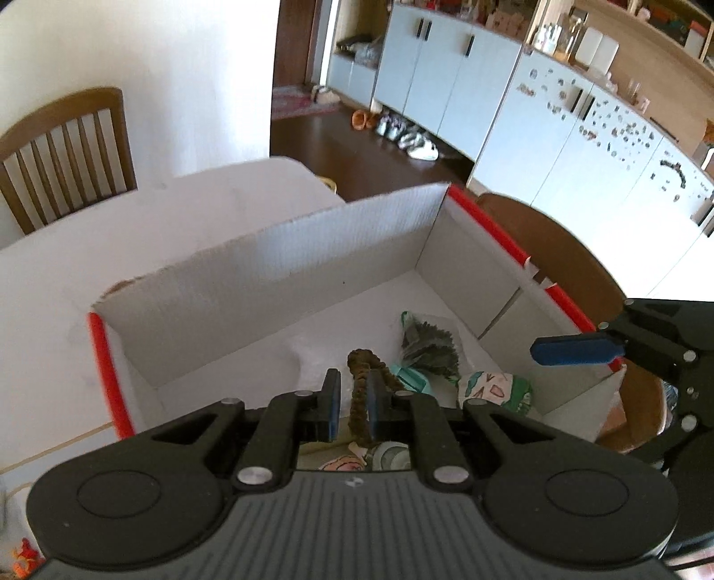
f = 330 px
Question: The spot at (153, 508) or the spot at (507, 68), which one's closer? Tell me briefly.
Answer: Going with the spot at (153, 508).

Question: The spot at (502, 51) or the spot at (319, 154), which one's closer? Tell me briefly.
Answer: Going with the spot at (502, 51).

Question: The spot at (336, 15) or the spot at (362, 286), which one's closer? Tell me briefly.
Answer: Going with the spot at (362, 286).

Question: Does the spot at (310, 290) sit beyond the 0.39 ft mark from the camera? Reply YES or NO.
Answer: YES.

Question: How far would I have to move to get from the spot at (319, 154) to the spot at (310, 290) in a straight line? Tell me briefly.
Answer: Approximately 6.1 ft.

